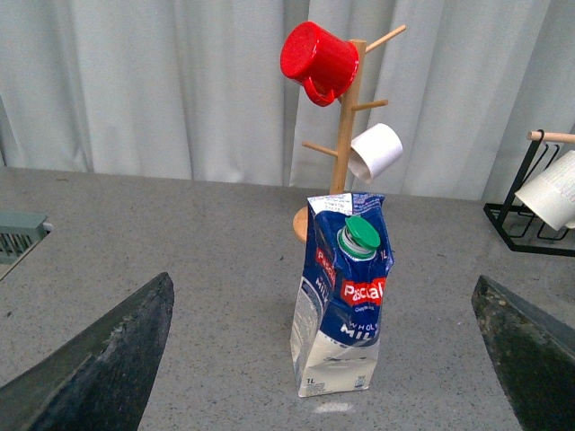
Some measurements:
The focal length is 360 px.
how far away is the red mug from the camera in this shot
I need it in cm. 40.0 centimetres
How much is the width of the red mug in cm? 6.5 centimetres
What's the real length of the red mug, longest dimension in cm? 9.2 centimetres
